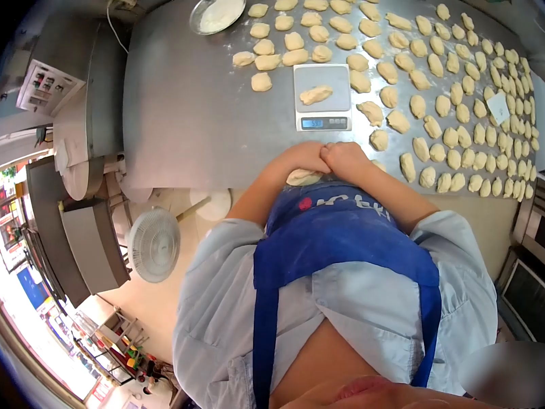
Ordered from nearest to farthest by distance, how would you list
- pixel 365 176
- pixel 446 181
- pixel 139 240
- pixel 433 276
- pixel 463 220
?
pixel 433 276 < pixel 463 220 < pixel 365 176 < pixel 446 181 < pixel 139 240

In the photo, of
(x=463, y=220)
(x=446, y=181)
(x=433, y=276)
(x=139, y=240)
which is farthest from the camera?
(x=139, y=240)

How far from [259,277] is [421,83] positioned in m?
0.621

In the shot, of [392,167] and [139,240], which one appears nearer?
[392,167]

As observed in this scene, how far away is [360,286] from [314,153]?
0.331 m

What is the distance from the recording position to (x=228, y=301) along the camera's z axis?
0.221m

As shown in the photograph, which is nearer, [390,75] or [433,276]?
[433,276]

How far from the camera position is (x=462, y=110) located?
15.14 inches

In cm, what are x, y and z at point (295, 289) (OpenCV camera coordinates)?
(2.3, 8.9, 20.8)

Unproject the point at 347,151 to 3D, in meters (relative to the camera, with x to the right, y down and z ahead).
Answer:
(0.157, -0.114, 0.416)

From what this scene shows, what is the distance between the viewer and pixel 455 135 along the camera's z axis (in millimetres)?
421

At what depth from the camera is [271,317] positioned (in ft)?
0.599

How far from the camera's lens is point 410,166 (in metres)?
0.487

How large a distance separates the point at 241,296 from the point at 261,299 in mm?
39

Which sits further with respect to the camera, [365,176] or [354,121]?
[354,121]

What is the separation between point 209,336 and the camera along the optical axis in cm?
19.2

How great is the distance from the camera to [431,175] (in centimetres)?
47.5

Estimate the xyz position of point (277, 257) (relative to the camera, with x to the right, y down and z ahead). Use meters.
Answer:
(0.006, 0.062, 0.240)

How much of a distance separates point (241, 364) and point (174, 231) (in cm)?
88.6

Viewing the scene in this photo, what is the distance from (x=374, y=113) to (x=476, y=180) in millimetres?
436

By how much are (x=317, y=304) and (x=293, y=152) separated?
0.328m

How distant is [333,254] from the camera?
7.76 inches

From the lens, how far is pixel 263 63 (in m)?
0.487
